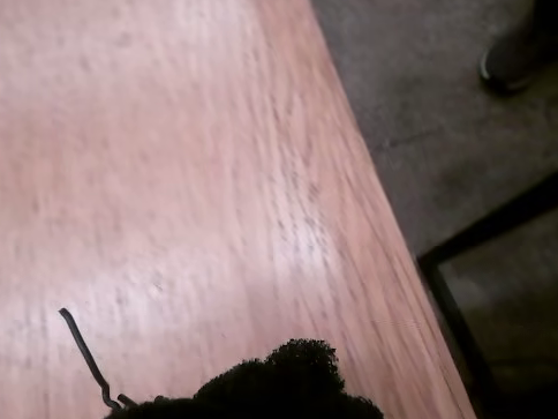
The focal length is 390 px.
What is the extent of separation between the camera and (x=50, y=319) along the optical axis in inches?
3.07

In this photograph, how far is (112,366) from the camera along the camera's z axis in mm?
76

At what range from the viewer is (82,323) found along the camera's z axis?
0.256ft

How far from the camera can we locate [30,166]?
0.088 meters

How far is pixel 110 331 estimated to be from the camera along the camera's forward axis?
7.8cm

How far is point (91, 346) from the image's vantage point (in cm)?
7.7
